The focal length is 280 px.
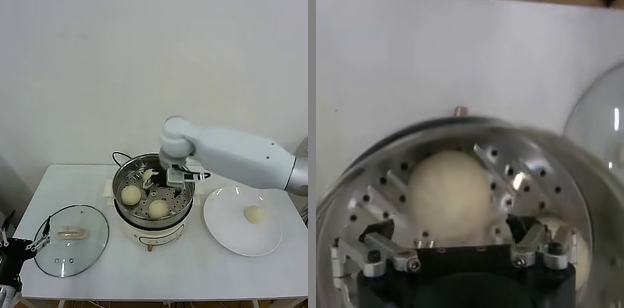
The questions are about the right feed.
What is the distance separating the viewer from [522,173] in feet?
0.870

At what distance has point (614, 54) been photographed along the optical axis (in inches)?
18.00

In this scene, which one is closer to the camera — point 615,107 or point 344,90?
point 344,90

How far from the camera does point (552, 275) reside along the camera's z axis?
14.8cm

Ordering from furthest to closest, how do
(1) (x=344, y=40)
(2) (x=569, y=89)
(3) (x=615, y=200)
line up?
(2) (x=569, y=89)
(1) (x=344, y=40)
(3) (x=615, y=200)

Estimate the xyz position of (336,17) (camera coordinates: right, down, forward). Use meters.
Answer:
(-0.178, -0.182, 0.352)

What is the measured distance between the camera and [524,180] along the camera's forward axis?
0.876ft

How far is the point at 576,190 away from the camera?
10.26 inches

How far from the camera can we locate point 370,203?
0.801 ft

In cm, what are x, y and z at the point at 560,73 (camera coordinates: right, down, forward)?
(13.6, -12.3, 44.1)

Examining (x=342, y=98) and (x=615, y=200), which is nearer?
(x=615, y=200)

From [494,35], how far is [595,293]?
1.120 feet

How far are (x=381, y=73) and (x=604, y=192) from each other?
30.5 centimetres

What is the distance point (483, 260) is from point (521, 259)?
0.020 metres

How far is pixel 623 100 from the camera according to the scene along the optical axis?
466 millimetres

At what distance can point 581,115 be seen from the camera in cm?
45.2

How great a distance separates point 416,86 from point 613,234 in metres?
0.294

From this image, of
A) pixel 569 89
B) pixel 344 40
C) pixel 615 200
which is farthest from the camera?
pixel 569 89

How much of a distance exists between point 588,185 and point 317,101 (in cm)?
34.4

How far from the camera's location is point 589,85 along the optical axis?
1.487ft

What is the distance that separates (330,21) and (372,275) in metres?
0.349

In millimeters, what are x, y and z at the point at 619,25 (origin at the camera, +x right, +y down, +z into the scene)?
(226, -196, 452)

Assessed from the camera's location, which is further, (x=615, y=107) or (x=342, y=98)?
(x=615, y=107)
